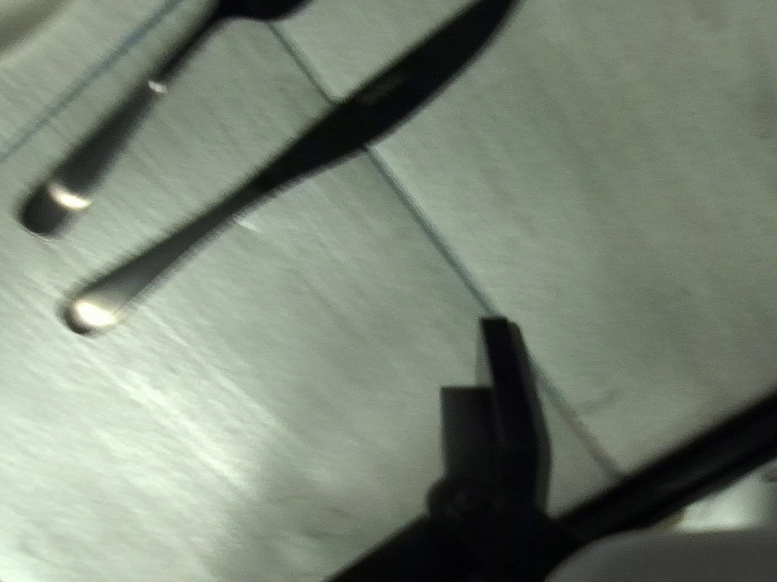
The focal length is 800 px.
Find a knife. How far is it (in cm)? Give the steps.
Pixel: (397, 91)
Edge pixels: (72, 329), (512, 7)
Span in the image = sqrt((512 - 72)^2 + (329 - 7)^2) = 545 px
Physical span ≈ 24.0 cm
Distance = focal length * physical span / span in the image = 800 * 24.0 / 545 = 35.2 cm
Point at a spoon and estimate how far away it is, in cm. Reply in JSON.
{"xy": [264, 2], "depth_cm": 30.2}
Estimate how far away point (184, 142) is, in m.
0.332
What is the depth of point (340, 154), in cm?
33.4
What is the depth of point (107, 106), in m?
0.324
